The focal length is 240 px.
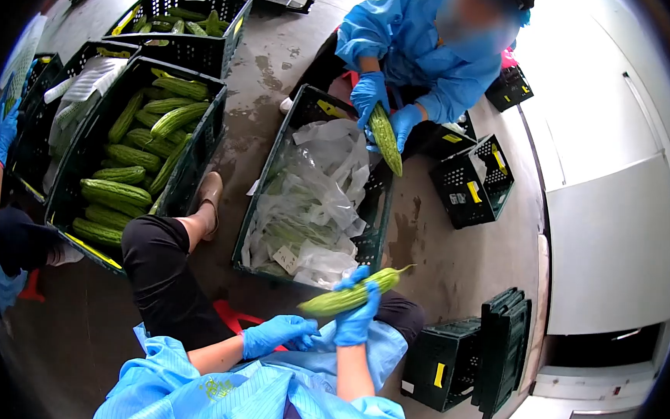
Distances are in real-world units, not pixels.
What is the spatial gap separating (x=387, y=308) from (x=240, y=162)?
2.391ft

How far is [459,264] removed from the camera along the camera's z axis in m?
1.267

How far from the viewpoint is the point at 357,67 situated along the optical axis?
0.619 m

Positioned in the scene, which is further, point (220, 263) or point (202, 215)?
point (220, 263)

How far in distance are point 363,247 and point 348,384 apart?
45.5cm

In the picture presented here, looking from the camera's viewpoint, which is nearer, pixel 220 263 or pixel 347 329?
pixel 347 329

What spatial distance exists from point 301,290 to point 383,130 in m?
0.654

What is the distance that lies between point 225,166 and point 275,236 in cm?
33.9

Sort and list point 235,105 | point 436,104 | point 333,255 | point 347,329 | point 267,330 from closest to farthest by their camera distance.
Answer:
point 267,330 < point 347,329 < point 436,104 < point 333,255 < point 235,105

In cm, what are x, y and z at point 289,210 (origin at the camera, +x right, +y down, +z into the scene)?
(-16.0, 0.3, 82.0)

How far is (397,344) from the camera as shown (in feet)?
1.504

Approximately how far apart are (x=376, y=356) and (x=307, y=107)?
0.809m

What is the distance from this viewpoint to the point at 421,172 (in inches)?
49.90

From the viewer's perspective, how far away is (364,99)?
590 millimetres

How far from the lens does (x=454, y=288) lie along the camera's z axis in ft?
3.977

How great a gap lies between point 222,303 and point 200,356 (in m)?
0.408

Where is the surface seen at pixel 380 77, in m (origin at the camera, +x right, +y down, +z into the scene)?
(0.124, -0.361, 0.570)

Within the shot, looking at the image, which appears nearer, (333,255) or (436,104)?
(436,104)

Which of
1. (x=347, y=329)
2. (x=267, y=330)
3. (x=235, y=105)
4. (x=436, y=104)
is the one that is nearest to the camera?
(x=267, y=330)

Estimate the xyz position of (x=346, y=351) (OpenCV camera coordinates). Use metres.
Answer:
(0.023, 0.290, 0.423)

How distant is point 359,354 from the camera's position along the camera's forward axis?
1.382ft

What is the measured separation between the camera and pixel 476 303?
4.293 feet

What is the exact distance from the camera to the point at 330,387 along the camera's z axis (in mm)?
389
